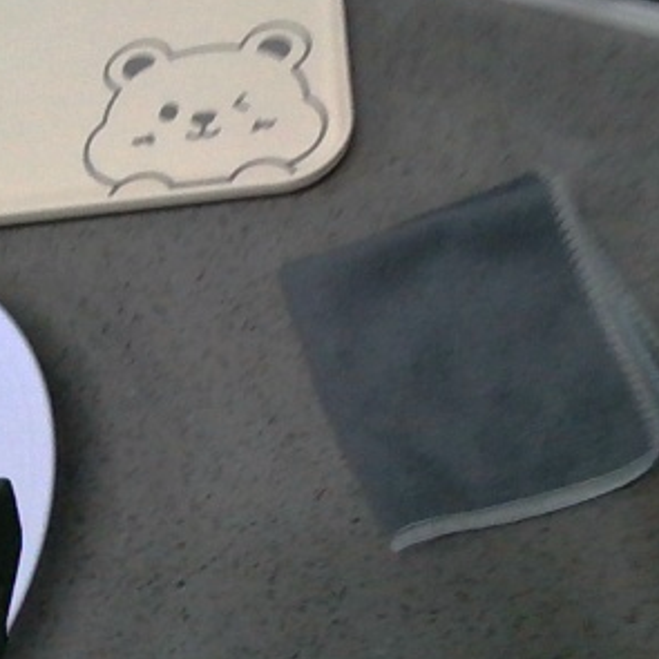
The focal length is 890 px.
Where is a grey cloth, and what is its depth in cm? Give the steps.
Location: (499, 383)
Opposite edges: (331, 421), (636, 307)
Apparent size = sqrt((636 - 331)^2 + (421 - 307)^2) = 326 px
Physical size: about 12.2 cm
Distance = focal length * physical size / apparent size = 890 * 12.2 / 326 = 33.3 cm
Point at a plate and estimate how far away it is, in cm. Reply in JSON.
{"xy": [92, 34], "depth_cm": 46.8}
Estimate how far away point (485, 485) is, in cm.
30.9
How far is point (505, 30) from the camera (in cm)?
43.0
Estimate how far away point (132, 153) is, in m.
0.417
